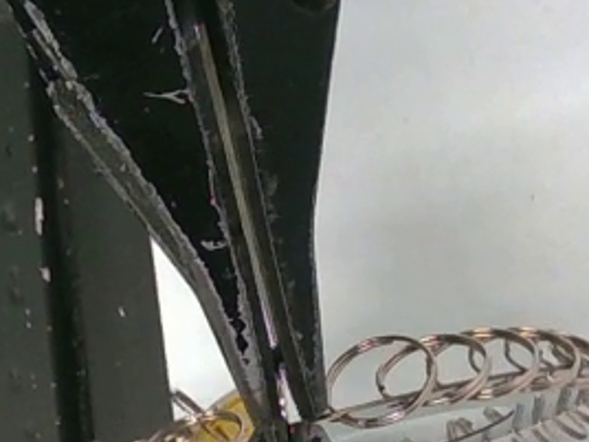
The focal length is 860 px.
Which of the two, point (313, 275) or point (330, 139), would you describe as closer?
point (313, 275)

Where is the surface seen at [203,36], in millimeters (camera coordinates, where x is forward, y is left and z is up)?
(120, 12, 24)

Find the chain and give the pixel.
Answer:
(484,372)

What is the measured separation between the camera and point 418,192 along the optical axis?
0.335 m

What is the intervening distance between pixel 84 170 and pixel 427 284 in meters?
0.146

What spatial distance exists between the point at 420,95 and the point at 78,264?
5.94 inches

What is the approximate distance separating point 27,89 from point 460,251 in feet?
0.615

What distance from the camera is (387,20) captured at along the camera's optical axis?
14.26 inches

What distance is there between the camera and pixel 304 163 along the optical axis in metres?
0.131

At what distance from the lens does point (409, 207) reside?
33.3 centimetres

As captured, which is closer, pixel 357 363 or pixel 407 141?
pixel 357 363

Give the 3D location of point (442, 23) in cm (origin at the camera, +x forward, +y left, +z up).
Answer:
(36.0, -6.0, 7.8)

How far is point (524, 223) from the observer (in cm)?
32.7

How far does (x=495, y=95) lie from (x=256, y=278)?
232 millimetres

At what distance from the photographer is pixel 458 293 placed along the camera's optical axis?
320mm

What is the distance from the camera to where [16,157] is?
1.155ft

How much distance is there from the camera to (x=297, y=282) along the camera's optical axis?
0.459ft

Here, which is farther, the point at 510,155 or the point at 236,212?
the point at 510,155
